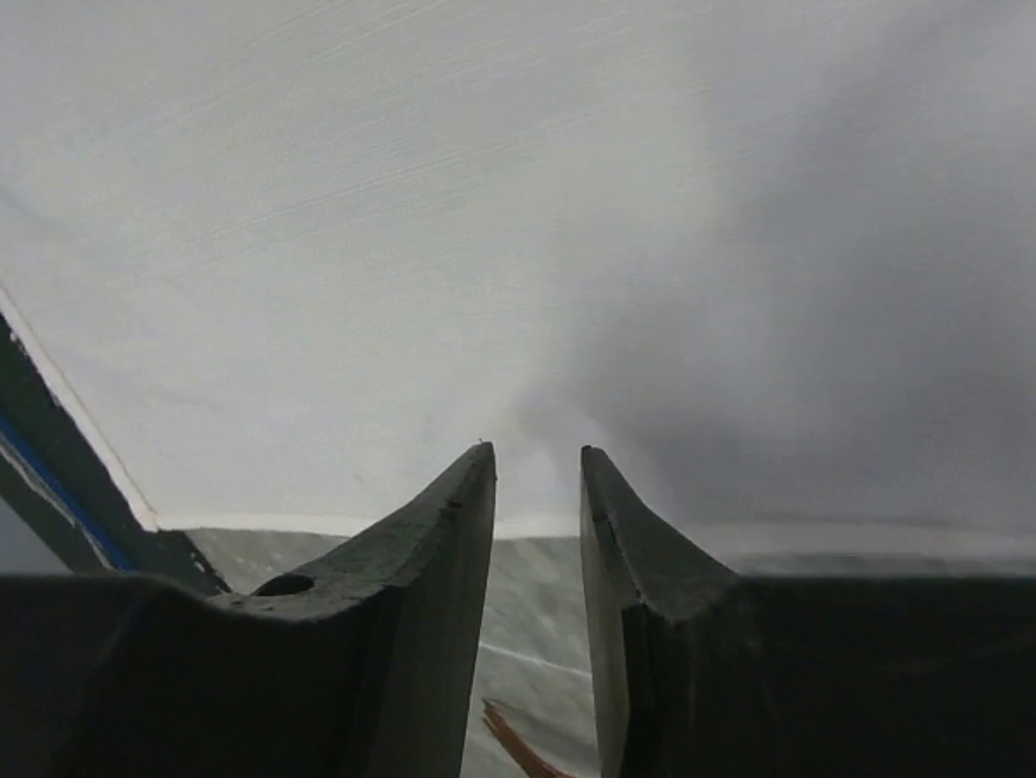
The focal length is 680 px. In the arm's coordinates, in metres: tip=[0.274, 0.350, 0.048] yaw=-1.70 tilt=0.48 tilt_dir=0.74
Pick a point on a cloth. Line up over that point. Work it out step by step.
Cloth: at (747, 231)
Spot straight below the gripper: (585, 387)
Offset right in the image ≈ 0.034 m
Offset up in the image ≈ 0.047 m
Image right, in the arm's axes = (cos(yaw), sin(yaw)) = (cos(-1.70), sin(-1.70)) = (-0.129, -0.992)
Image up, in the arm's axes = (-sin(yaw), cos(yaw)) = (0.992, -0.129)
Move = offset right × image right + offset up × image up = 0.034 × (-0.129, -0.992) + 0.047 × (0.992, -0.129) = (0.042, -0.040) m
Target = tip + move = (0.274, 0.350) + (0.042, -0.040) = (0.316, 0.310) m
Distance to move = √(0.042² + (-0.040)²) = 0.058 m
Lined up to begin with (within 0.02 m)? 0.058 ≥ 0.02, so no
